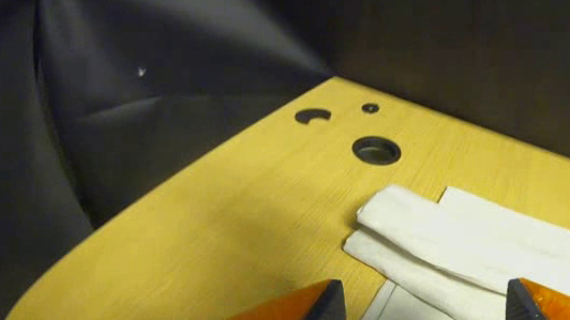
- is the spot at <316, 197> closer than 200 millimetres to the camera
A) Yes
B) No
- B) No
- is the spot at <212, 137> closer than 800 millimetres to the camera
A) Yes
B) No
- A) Yes
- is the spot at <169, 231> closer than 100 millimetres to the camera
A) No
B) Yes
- A) No
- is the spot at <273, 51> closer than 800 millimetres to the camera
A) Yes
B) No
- A) Yes
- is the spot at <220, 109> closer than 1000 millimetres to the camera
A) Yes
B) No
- A) Yes
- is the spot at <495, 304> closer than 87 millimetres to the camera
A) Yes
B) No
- B) No
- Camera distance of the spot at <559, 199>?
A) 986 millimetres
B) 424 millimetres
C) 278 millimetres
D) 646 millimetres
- C) 278 millimetres
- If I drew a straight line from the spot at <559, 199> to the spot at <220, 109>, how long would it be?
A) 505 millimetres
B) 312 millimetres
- A) 505 millimetres
